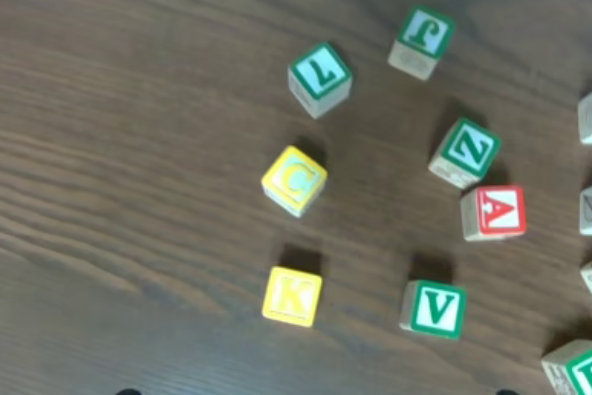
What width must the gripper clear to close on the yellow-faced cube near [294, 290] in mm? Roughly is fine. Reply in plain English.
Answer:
30 mm or so.
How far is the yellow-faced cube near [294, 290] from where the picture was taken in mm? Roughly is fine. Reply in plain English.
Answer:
The depth is 293 mm.
